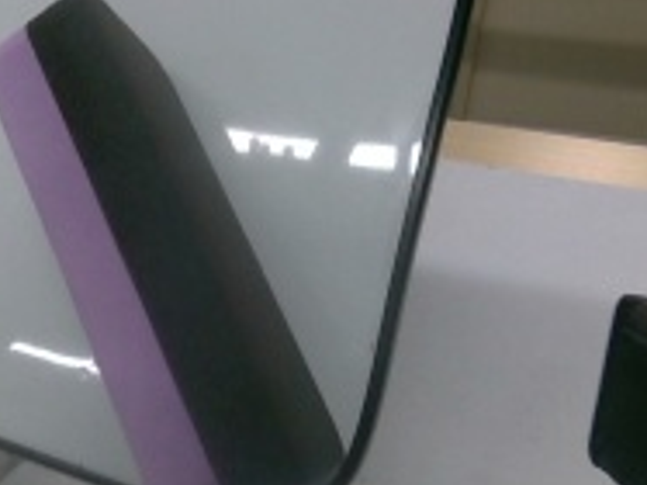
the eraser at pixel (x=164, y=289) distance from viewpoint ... 0.13 metres.
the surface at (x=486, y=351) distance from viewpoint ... 0.27 metres.
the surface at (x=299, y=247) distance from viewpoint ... 0.18 metres.
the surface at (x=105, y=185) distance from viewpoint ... 0.14 metres.
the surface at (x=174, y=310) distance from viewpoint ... 0.13 metres.
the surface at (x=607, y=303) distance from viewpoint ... 0.30 metres.
